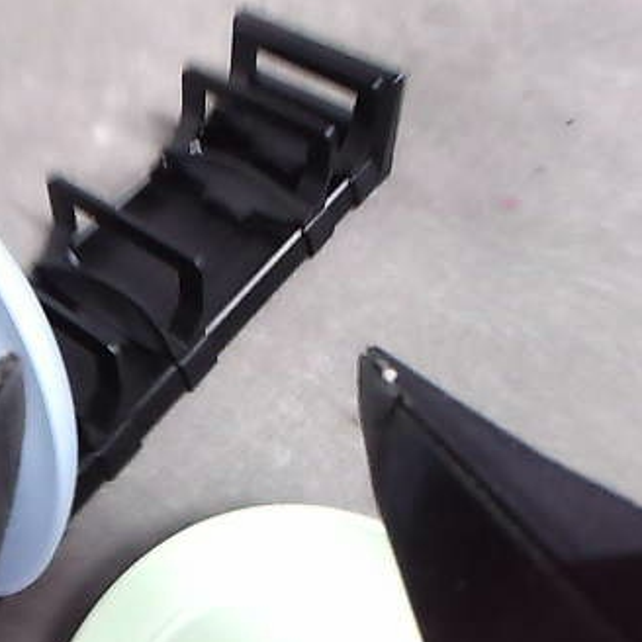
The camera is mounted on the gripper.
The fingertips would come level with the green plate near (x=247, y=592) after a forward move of 19 centimetres.
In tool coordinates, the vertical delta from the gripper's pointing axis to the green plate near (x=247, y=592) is 22 centimetres down.
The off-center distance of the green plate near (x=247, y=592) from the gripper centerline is 2 centimetres right.
